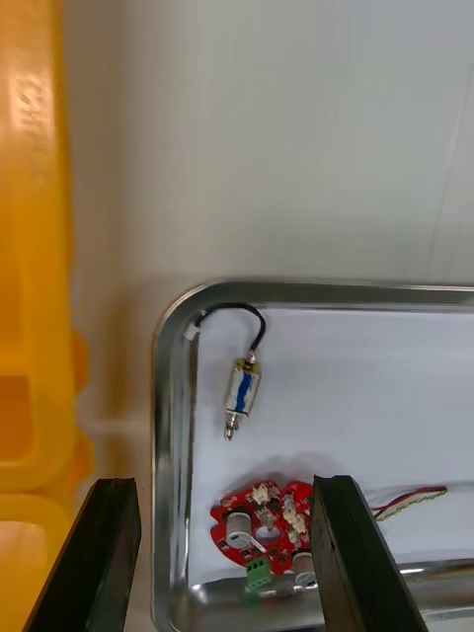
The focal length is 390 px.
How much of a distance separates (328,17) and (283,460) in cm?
25.4

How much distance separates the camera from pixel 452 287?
0.222 meters

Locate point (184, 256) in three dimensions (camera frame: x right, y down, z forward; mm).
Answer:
(-23, -27, 210)

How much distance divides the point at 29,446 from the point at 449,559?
0.340 meters

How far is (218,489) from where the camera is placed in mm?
256

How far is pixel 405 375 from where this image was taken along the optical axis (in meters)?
0.253

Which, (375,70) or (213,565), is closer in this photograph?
(375,70)

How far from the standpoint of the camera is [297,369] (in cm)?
23.8

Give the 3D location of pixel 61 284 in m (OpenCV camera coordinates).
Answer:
(-0.059, -0.008, 0.139)

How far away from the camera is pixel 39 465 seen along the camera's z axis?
158 millimetres

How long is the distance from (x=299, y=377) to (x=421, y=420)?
0.324 feet

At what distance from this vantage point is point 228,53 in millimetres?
185

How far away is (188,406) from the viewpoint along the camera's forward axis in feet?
0.759

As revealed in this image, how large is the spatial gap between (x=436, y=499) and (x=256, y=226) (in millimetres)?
251

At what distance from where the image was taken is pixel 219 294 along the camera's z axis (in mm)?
187

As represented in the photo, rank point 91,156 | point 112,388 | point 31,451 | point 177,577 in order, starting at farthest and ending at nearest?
point 177,577, point 112,388, point 91,156, point 31,451

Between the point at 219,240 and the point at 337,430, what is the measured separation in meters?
0.148

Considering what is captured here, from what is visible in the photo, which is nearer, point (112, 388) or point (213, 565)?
point (112, 388)

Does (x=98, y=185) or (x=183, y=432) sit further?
(x=183, y=432)

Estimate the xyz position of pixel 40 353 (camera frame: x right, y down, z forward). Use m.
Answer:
(-0.070, 0.017, 0.145)

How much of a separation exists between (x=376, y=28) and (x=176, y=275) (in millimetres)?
161

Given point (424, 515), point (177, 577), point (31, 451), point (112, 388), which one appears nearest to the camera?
point (31, 451)

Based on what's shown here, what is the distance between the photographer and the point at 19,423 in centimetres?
17.9
